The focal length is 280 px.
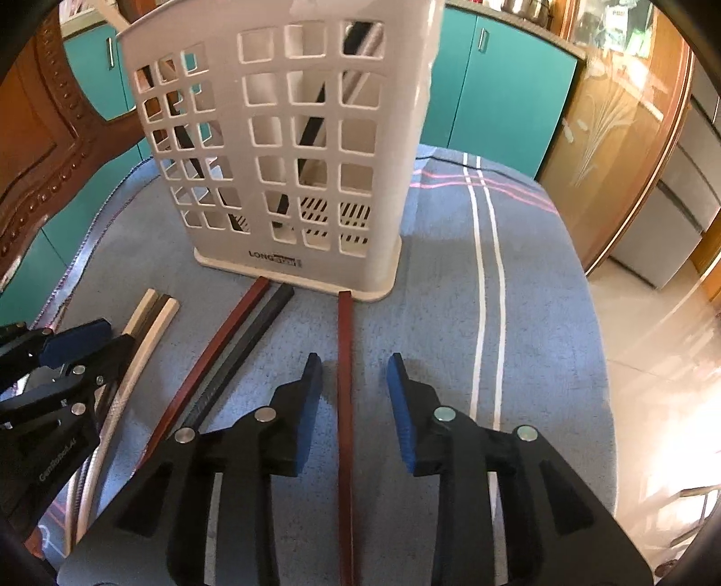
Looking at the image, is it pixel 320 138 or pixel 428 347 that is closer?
pixel 320 138

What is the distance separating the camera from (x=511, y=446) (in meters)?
0.063

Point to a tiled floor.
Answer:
[654,325]

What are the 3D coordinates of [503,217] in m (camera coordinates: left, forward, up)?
(-0.112, 0.187, 0.059)

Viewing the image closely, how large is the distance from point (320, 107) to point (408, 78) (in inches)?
1.19

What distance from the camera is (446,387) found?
0.122 metres

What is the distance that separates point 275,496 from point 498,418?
0.107 meters

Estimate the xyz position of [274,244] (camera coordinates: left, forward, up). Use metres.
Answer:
(0.043, 0.137, 0.025)

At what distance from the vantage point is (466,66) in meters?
0.721

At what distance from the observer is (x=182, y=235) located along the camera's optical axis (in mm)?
174

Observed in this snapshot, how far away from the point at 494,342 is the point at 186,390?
0.159m

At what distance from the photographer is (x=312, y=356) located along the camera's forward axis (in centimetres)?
12.0

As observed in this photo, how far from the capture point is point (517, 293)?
0.149 m

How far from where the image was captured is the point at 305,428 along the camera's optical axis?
80 mm

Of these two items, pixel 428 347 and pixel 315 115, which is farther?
pixel 428 347

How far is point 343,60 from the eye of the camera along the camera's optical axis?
62 mm

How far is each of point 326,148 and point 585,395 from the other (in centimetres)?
17.6

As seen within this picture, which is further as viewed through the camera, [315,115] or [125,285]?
[125,285]
